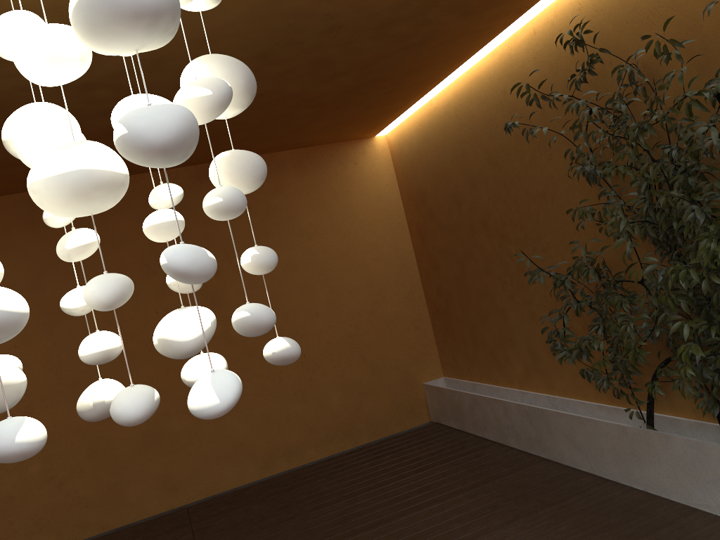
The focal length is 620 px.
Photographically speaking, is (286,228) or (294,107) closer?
(294,107)

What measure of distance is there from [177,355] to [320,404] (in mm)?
5046

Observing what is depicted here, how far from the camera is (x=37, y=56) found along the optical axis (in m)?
0.97

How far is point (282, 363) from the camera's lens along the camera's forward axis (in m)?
1.27

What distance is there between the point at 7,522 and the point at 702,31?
19.5 ft

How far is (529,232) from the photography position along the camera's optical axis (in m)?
4.58

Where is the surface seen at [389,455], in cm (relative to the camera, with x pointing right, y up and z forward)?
(26, -165, 557)

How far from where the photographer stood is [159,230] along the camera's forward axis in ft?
3.83

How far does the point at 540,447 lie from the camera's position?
4622mm

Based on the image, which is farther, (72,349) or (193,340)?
(72,349)

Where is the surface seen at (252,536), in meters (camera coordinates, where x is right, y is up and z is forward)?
(-0.76, -1.89, 4.42)

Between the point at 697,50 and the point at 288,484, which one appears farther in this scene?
the point at 288,484

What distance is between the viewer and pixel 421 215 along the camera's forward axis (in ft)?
20.2

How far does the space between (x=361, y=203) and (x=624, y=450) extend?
3520 millimetres

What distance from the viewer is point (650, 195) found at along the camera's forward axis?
3.21 m

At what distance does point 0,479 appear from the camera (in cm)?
513

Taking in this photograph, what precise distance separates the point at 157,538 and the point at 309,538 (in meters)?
1.46

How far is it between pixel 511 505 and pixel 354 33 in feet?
9.92

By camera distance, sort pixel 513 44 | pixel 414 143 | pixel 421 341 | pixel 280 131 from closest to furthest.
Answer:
pixel 513 44
pixel 280 131
pixel 414 143
pixel 421 341

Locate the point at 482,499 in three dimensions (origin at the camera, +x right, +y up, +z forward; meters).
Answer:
(0.81, -1.51, 4.11)

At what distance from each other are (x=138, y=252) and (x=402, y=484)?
10.0 feet

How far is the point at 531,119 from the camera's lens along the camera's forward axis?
4284 millimetres

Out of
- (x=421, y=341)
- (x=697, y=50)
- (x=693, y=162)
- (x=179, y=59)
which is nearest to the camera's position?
(x=693, y=162)
